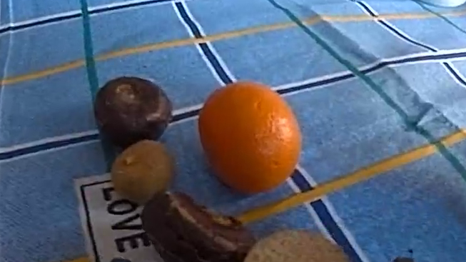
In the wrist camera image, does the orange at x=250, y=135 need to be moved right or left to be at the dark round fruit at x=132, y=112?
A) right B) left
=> B) left
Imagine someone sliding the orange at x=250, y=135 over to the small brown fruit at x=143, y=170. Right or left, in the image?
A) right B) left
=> B) left
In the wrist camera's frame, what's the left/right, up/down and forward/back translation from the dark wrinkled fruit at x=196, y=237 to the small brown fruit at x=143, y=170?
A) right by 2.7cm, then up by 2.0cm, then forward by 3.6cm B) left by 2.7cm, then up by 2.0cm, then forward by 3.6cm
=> B) left by 2.7cm, then up by 2.0cm, then forward by 3.6cm
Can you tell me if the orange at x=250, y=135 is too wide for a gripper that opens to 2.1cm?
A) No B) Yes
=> B) Yes
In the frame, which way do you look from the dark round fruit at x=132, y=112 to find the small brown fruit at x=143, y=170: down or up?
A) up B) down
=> B) down
